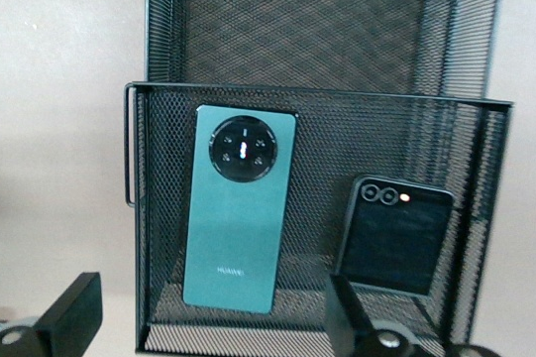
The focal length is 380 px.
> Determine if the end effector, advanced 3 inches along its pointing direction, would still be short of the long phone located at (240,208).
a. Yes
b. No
a
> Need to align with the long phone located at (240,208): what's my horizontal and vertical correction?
0.4 inches right, 0.1 inches up.
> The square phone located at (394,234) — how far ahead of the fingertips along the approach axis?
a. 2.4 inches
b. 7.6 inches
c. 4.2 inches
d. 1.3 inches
c
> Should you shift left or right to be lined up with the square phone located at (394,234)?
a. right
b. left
a
